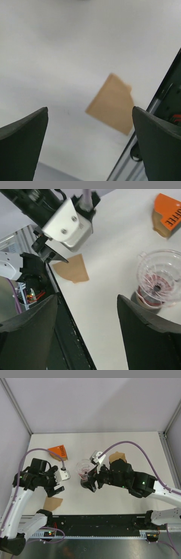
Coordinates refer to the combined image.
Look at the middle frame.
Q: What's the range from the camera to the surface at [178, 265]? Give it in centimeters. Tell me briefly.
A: Roughly 29.1cm.
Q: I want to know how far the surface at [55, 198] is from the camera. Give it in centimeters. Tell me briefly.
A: Maybe 23.9cm.
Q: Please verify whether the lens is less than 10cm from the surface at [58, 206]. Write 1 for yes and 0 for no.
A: 0
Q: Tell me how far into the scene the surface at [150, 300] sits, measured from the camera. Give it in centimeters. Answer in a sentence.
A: It's 33.4cm away.
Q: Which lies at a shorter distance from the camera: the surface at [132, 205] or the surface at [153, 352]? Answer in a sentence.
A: The surface at [153, 352] is closer to the camera.
